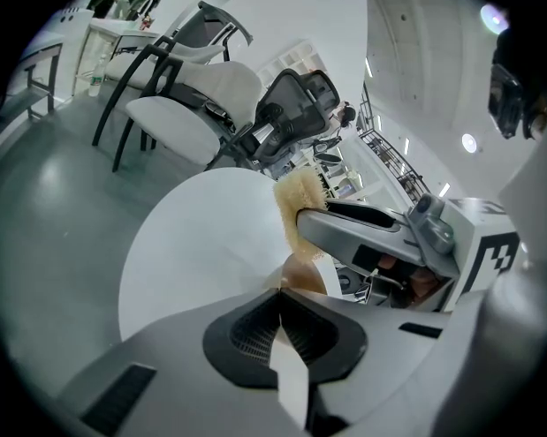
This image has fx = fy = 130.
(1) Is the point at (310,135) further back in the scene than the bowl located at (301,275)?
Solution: Yep.
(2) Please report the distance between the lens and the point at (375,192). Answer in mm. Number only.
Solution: 3747
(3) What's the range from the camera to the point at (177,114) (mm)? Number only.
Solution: 437
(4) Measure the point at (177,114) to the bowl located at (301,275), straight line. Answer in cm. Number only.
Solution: 77.1
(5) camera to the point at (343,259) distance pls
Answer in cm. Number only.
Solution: 9.2
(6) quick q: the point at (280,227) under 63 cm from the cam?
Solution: Yep.
